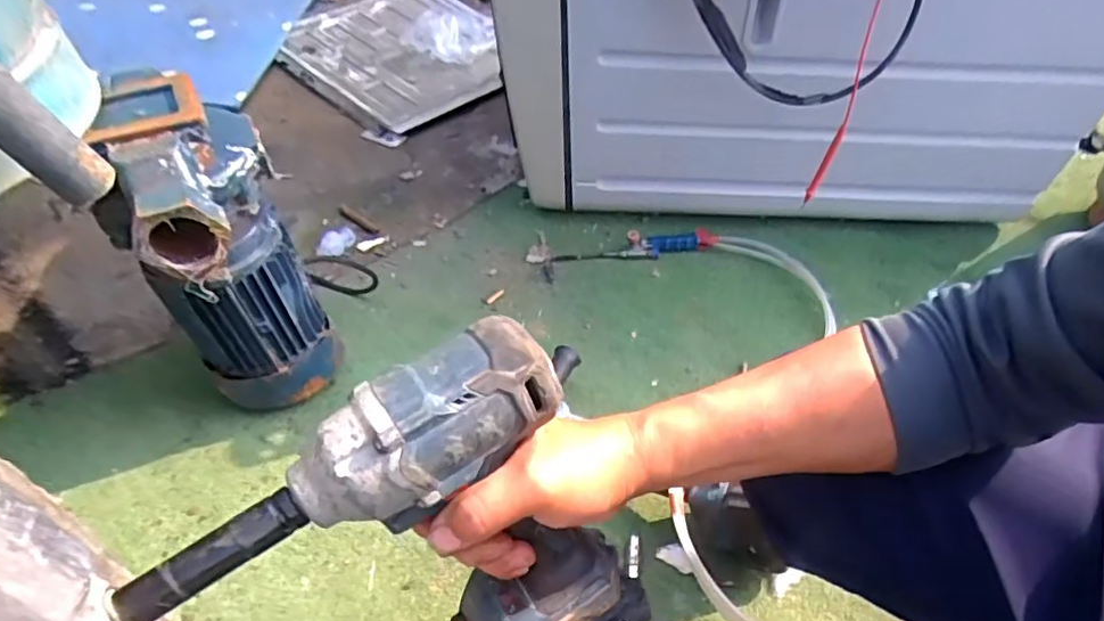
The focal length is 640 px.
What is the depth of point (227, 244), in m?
0.586
